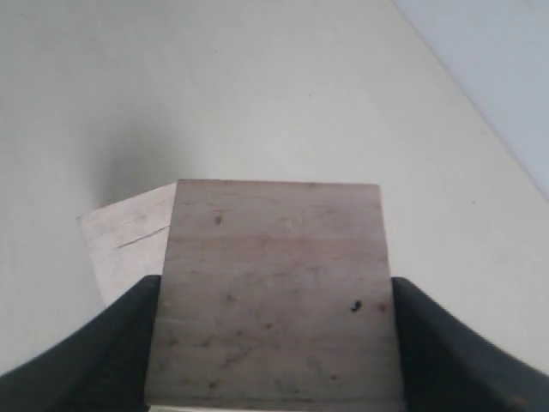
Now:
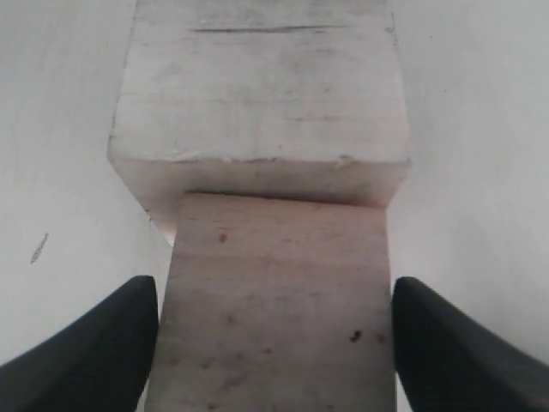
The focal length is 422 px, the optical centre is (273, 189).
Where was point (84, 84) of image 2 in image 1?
[31, 266]
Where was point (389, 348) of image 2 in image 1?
on the gripper
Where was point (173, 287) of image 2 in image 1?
moved
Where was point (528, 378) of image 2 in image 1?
on the gripper
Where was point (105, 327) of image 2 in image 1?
on the gripper
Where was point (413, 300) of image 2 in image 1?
on the gripper
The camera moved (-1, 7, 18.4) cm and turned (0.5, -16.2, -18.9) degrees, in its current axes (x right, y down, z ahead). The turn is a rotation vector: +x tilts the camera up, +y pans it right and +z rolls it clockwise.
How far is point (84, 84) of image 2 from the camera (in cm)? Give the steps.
In image 1: (31, 266)
Lens distortion: small
With the camera's turn undone = (31, 266) rotated by (-0.5, 16.2, 18.9) degrees = (158, 206)
Shift in y = 206 - 84 = 122 px
Pixels from centre = 206 - 189 = 17 px
Depth = (focal length · move down - pixels from centre · move ahead) / shift = (422 · 7 - 17 · 18.4) / 122 = (2954 - 312.8) / 122 = 2641.2 / 122 = 21.6 cm
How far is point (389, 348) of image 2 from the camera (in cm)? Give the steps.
In image 1: it moves with the camera, so can't triangulate
Estimated depth ≈ 10.1 cm
